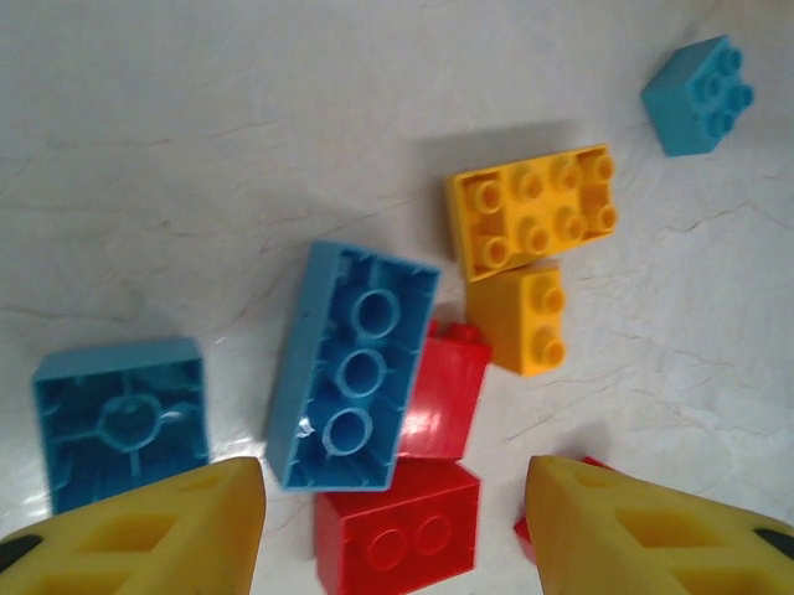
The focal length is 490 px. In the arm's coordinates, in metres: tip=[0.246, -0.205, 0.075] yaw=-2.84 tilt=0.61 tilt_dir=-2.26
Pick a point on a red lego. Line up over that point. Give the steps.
Red lego: pixel (392, 542)
Spot straight below the gripper: (318, 418)
Gap right in the image ~ 0.021 m
Gap up in the image ~ -0.042 m
Image right, in the arm's axes = (cos(yaw), sin(yaw)) = (cos(-2.84), sin(-2.84)) = (-0.955, -0.297)
Image up, in the arm's axes = (-sin(yaw), cos(yaw)) = (0.297, -0.955)
Move = gap right * image right + gap up * image up = 0.021 * (-0.955, -0.297) + (-0.042) * (0.297, -0.955) = (-0.033, 0.034) m
Goal = tip + move = (0.246, -0.205) + (-0.033, 0.034) = (0.213, -0.171) m
Distance to move = sqrt((-0.033)**2 + 0.034**2) = 0.047 m
Already lined up (within 0.02 m)? 0.047 >= 0.02, so no
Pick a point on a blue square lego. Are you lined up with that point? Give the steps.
Blue square lego: pixel (696, 98)
Spot straight below the gripper: (318, 418)
Gap right in the image ~ 0.152 m
Gap up in the image ~ 0.097 m
Image right, in the arm's axes = (cos(yaw), sin(yaw)) = (cos(-2.84), sin(-2.84)) = (-0.955, -0.297)
Image up, in the arm's axes = (-sin(yaw), cos(yaw)) = (0.297, -0.955)
Move = gap right * image right + gap up * image up = 0.152 * (-0.955, -0.297) + 0.097 * (0.297, -0.955) = (-0.116, -0.138) m
Goal = tip + move = (0.246, -0.205) + (-0.116, -0.138) = (0.130, -0.343) m
Distance to move = sqrt((-0.116)**2 + (-0.138)**2) = 0.180 m
Lined up (within 0.02 m)? 0.180 >= 0.02, so no
